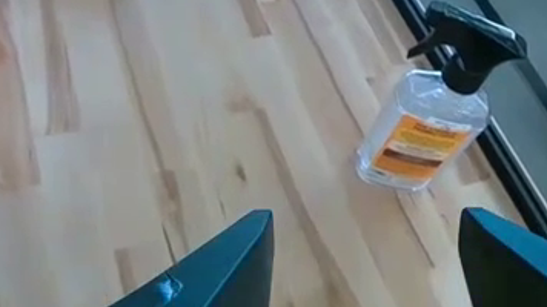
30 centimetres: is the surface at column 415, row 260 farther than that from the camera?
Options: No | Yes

Yes

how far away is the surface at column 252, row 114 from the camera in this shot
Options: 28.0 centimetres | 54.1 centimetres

54.1 centimetres

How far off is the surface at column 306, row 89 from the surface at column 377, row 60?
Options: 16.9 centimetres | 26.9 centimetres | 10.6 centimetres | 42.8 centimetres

10.6 centimetres

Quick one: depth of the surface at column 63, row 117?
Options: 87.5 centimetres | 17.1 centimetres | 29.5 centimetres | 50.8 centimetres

50.8 centimetres

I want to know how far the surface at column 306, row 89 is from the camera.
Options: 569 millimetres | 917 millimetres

569 millimetres

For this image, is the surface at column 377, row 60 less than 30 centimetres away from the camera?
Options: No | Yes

No

